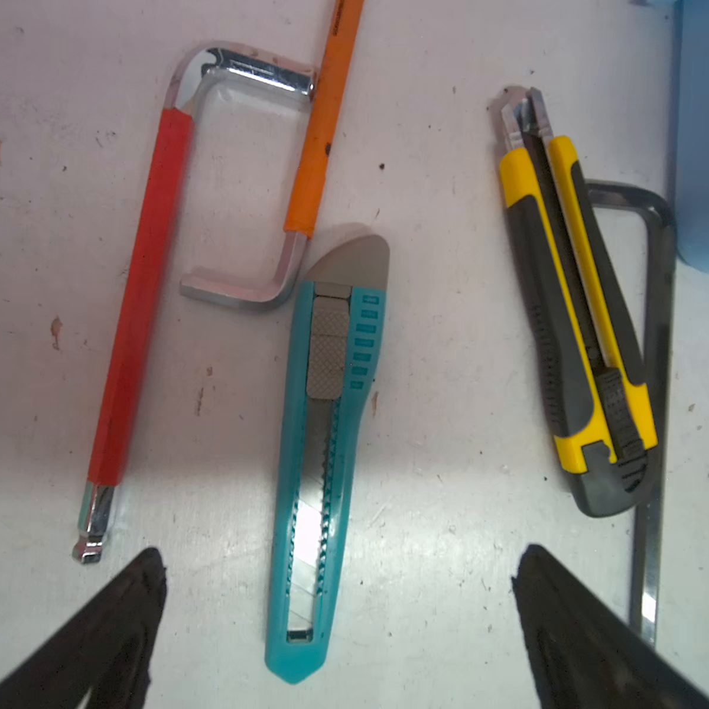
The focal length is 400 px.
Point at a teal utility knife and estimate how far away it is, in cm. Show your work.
Position in the image: (339, 311)
Edges: (281, 452), (354, 461)
Span in the image = sqrt((354 - 281)**2 + (461 - 452)**2) = 74 px
Actual span ~ 2.8 cm
Distance from the camera = focal length * actual span / span in the image = 400 * 2.8 / 74 = 15.1 cm
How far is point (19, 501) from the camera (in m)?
0.14
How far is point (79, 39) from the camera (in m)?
0.15
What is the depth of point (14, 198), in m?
0.14
